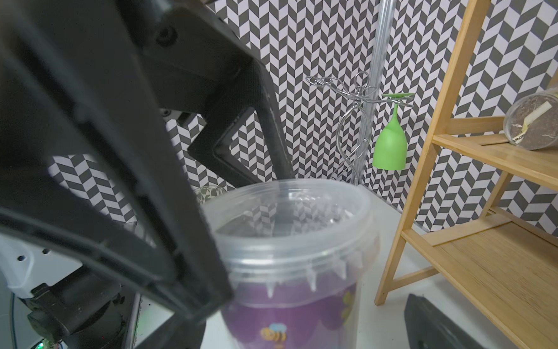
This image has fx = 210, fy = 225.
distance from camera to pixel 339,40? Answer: 64.5 centimetres
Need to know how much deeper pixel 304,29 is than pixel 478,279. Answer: 36.4 centimetres
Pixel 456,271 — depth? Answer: 24.5 centimetres
